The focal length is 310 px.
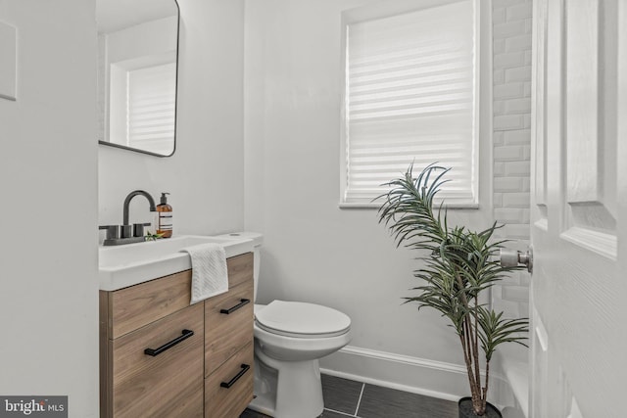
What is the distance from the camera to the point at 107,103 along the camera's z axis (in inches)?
52.7

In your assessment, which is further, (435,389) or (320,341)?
(435,389)

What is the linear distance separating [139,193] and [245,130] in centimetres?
102

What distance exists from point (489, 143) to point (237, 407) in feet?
5.93

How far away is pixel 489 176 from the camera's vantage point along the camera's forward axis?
1.67 metres

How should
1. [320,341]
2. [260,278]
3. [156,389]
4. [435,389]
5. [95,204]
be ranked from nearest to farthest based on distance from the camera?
[95,204] → [156,389] → [320,341] → [435,389] → [260,278]

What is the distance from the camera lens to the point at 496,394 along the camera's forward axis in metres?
1.59

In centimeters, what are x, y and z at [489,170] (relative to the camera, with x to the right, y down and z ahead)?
(95, -21, 167)

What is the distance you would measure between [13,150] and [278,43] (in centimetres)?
195

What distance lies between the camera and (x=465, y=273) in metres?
1.34

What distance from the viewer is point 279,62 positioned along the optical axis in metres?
2.11

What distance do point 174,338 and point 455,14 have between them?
215 cm

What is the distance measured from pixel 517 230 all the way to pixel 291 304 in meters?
1.29

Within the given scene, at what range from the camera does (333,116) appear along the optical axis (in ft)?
6.46

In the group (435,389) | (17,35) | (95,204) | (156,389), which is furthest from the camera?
(435,389)

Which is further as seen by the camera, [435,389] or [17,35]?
[435,389]

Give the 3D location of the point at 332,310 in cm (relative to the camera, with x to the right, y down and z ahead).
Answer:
(10, 56, 171)

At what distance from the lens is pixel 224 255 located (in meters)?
1.24

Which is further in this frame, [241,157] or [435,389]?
[241,157]

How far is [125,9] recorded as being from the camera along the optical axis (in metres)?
1.41

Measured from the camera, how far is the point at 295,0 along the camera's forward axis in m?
2.04

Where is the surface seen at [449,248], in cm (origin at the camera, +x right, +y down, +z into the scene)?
(62, 18, 142)

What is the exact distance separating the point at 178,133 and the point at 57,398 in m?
1.40
